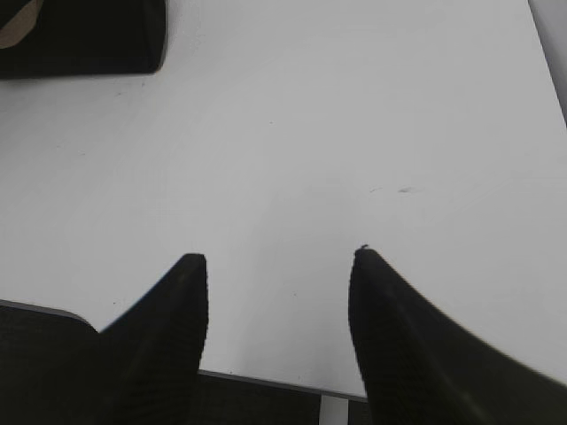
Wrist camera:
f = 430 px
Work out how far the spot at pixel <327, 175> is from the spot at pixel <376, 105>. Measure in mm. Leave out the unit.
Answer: 103
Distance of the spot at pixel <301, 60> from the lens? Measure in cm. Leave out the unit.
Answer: 47.3
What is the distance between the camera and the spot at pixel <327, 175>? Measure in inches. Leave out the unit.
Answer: 15.6
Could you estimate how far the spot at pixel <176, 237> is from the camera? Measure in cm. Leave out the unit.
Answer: 35.8
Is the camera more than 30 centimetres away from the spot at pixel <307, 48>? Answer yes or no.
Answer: Yes
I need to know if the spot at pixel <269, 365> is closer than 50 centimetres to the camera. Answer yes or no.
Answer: Yes
